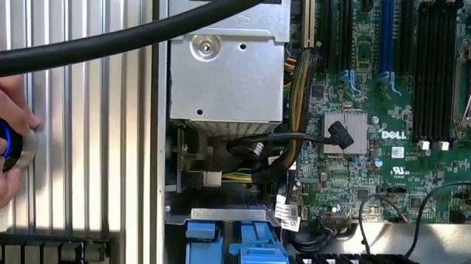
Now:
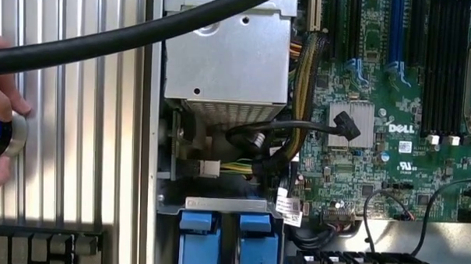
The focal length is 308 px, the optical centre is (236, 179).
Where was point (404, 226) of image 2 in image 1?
[398, 228]
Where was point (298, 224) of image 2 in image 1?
[296, 229]
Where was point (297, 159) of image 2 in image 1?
[294, 167]
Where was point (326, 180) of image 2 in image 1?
[323, 185]
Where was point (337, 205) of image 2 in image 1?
[334, 209]
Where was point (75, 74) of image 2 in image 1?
[81, 89]
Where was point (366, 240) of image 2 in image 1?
[362, 242]
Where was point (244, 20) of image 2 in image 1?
[242, 46]
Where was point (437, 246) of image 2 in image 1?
[431, 246]
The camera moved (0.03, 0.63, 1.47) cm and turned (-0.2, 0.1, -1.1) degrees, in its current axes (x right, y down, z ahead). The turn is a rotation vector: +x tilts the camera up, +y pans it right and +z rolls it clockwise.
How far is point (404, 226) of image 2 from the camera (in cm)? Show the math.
Match in image 1: (398, 228)
Lens distortion: small
Corrected for the turn = (398, 228) rotated by (0.2, -0.1, 1.1) degrees = (396, 230)
Disparity in x = 396 - 404 = -8 px, too small to triangulate
Depth ≈ 32.3 cm
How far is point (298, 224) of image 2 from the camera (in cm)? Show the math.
Match in image 1: (296, 229)
Lens distortion: small
Corrected for the turn = (296, 229) rotated by (0.2, -0.1, 1.1) degrees = (294, 229)
Disparity in y = 229 - 224 = 5 px, too small to triangulate
Depth ≈ 25.2 cm
